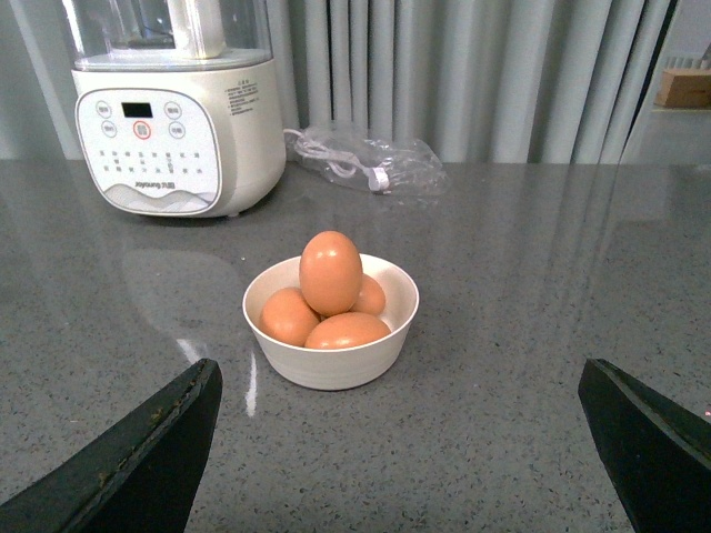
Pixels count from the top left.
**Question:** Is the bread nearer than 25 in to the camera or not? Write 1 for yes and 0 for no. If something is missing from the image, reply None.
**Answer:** None

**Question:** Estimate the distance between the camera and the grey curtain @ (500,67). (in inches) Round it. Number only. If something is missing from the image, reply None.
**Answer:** 27

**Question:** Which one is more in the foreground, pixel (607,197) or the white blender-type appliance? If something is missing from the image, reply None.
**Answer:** white blender-type appliance

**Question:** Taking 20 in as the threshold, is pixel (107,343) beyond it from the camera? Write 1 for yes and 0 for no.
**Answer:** 0

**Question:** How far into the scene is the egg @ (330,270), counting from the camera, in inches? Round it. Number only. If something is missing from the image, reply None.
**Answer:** 11

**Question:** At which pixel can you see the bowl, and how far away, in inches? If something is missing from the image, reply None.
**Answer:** (331,360), 10 in

